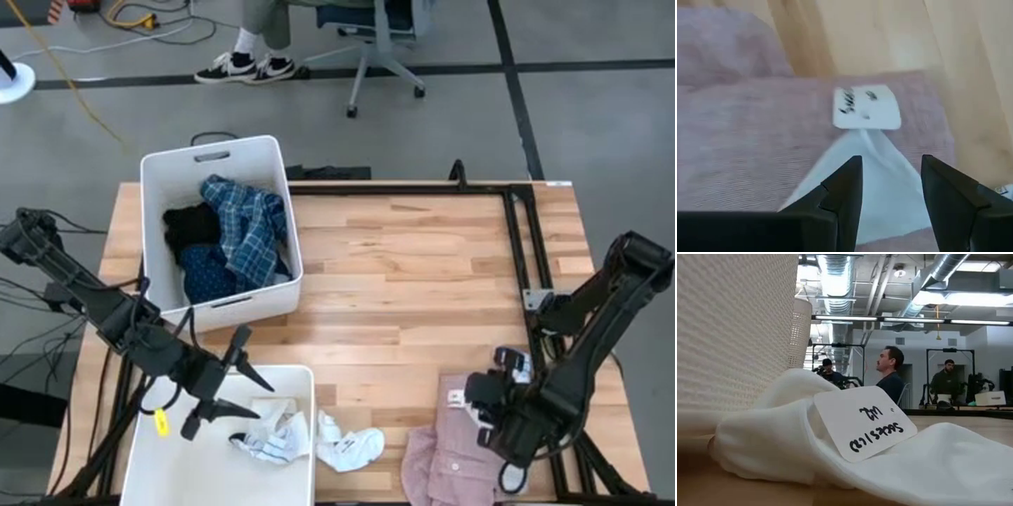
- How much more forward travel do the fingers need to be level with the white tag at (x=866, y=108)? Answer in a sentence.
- Along the tool axis, the white tag at (x=866, y=108) sits beyond the tool tip by 2.8 centimeters.
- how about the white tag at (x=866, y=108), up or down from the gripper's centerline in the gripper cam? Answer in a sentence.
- In the camera picture, the jaws need to travel toward the white tag at (x=866, y=108) by going up.
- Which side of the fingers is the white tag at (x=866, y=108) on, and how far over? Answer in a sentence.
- The lateral shift required before the jaws line up with the white tag at (x=866, y=108) is 1.2 centimeters to the left.
